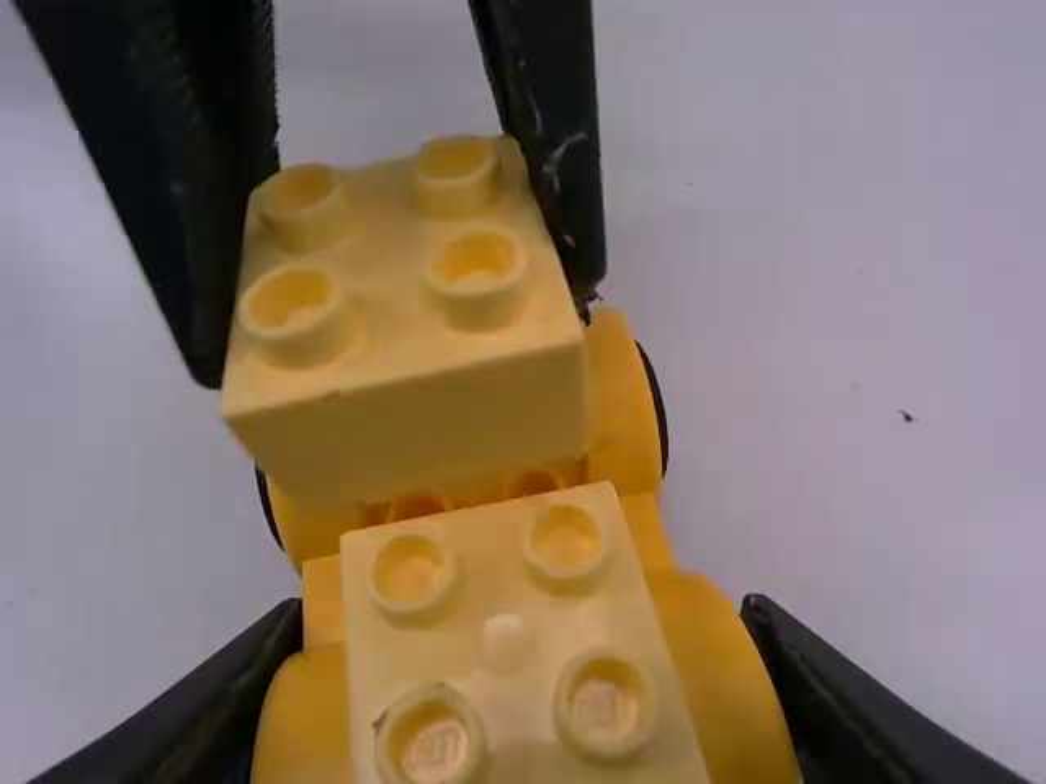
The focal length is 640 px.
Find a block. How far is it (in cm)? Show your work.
Pixel: (510, 660)
Edge pixels: (347, 646), (661, 632)
Size in pixels = √((661 - 347)² + (646 - 632)²) = 314 px
Actual size ≈ 3.2 cm
Depth = focal length × actual size / size in pixels = 640 × 3.2 / 314 = 6.5 cm
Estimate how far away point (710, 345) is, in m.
0.138
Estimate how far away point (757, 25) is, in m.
0.230
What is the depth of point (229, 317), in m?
0.062
